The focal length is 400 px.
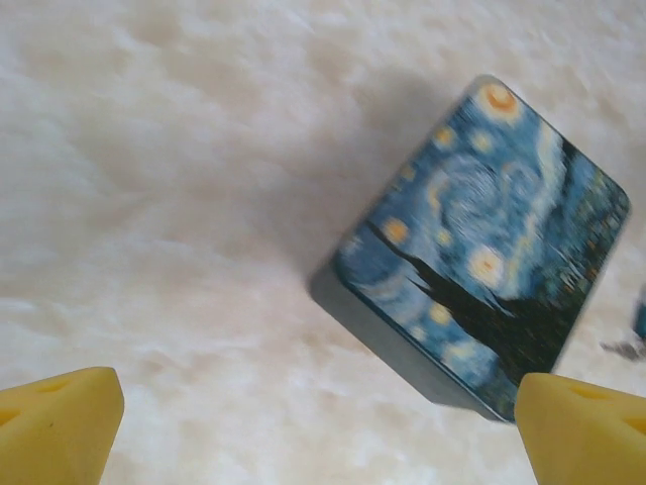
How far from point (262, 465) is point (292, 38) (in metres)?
0.307

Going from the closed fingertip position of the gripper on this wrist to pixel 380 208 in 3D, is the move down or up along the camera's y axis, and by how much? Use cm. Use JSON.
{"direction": "up", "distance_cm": 5.4}

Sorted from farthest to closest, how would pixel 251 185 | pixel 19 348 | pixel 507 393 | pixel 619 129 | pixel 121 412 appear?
pixel 619 129 > pixel 251 185 > pixel 19 348 > pixel 507 393 > pixel 121 412

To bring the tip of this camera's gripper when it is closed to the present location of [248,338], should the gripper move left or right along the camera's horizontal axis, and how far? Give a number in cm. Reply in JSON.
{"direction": "left", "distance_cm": 4.3}

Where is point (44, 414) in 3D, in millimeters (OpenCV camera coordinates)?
(-48, 30, 70)

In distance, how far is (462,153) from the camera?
22.9 centimetres

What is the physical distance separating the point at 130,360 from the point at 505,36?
41.8 centimetres

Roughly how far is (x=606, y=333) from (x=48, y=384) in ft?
1.203

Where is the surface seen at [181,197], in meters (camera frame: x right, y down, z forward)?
(-0.089, -0.032, 0.262)

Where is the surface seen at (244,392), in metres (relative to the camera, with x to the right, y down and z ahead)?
(-0.043, 0.088, 0.238)

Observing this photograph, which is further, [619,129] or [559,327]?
[619,129]

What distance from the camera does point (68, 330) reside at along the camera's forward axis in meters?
0.225

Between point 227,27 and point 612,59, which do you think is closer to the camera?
point 227,27

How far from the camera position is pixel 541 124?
0.250 metres

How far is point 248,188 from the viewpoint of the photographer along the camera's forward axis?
0.274 meters

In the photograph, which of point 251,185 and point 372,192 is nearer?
point 251,185

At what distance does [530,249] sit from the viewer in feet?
0.730

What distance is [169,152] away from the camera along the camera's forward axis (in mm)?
268

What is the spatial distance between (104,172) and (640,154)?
0.463 metres

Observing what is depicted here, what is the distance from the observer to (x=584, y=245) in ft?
0.763

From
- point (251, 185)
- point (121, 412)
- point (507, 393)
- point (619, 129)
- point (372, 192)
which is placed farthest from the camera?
point (619, 129)

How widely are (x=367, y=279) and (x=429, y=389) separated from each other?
0.093 m

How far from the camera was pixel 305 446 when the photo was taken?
238mm

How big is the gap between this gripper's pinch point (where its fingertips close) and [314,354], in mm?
164

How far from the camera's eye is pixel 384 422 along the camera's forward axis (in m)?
0.252

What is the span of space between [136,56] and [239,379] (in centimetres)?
23.5

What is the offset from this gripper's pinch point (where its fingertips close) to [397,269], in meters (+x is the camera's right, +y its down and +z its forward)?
(0.040, -0.022, 0.107)
